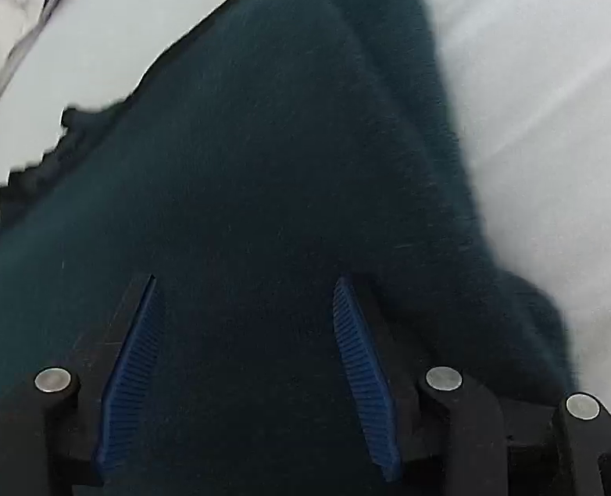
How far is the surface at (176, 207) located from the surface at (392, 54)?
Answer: 4.2 in
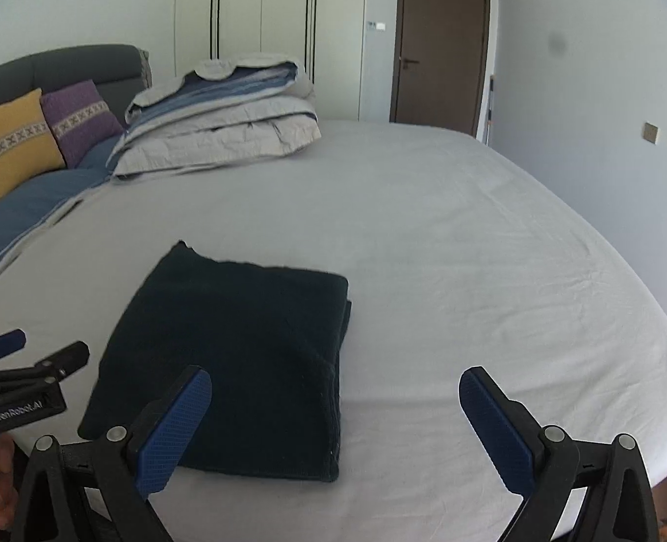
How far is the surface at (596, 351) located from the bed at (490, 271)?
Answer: 9.5 in
